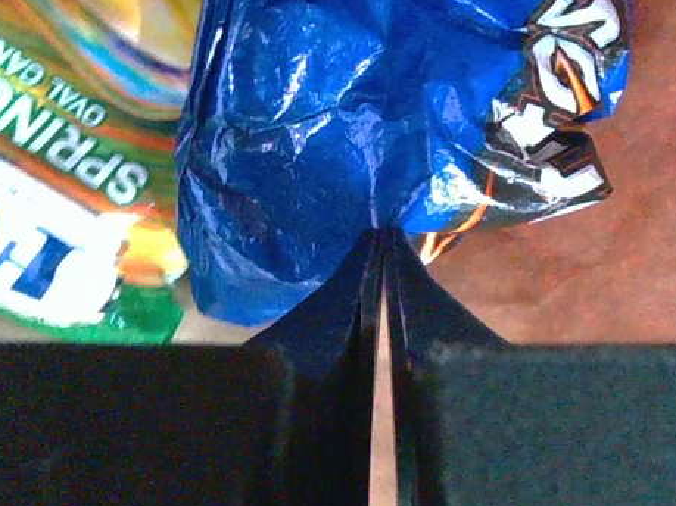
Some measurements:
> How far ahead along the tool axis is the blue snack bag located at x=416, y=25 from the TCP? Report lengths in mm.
32
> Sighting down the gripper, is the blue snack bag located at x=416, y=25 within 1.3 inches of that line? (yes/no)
No
